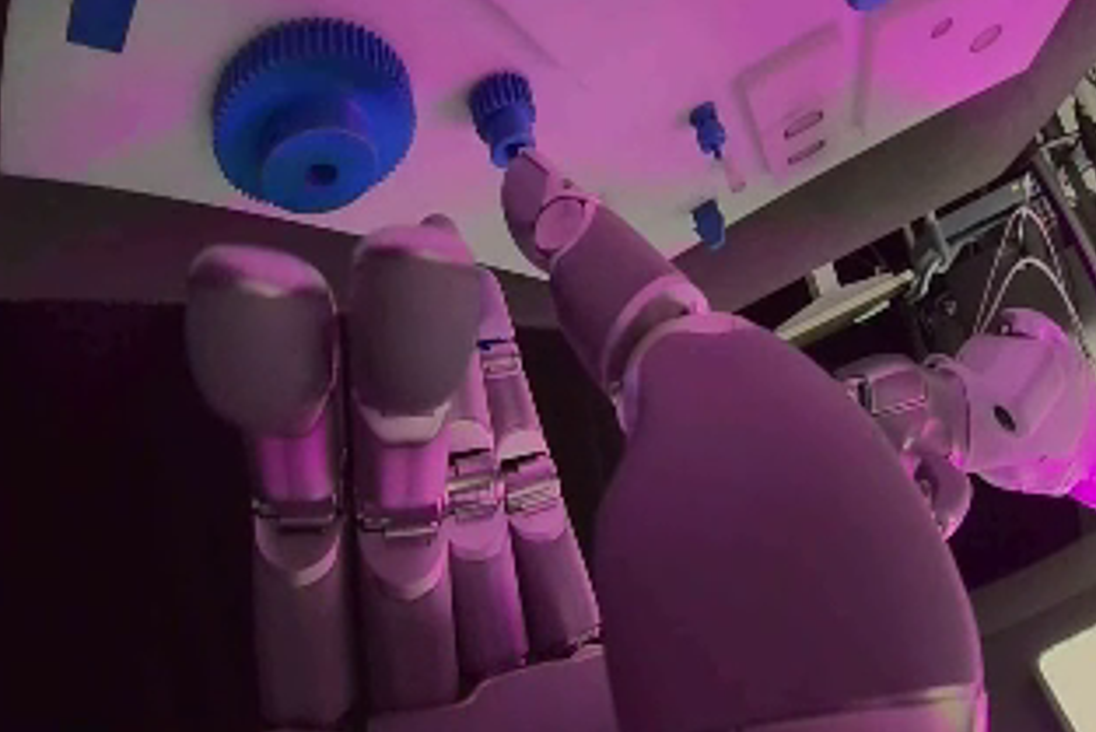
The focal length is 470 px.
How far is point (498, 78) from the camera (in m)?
0.14
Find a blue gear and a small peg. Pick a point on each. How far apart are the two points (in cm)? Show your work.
Blue gear: pixel (313, 113), depth ≈ 9.8 cm
Small peg: pixel (505, 113), depth ≈ 14.2 cm
Gap across the image ≈ 4.4 cm
Depth gap = 14.2 - 9.8 = 4.4 cm
Straight-line distance = √(gap across the image² + depth gap²) = √(4.4² + 4.4²) = 6.2 cm
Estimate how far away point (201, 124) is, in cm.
9.9
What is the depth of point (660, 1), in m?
0.12
